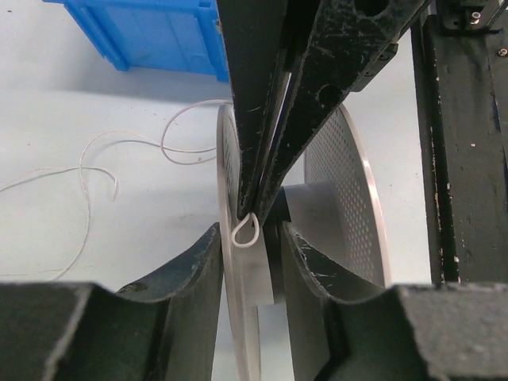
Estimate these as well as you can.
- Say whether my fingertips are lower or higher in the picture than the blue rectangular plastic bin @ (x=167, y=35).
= lower
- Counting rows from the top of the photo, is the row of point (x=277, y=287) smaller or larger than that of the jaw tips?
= larger
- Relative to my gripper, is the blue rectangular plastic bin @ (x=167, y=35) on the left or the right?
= left
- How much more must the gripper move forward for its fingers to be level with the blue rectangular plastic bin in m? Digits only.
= 0.263
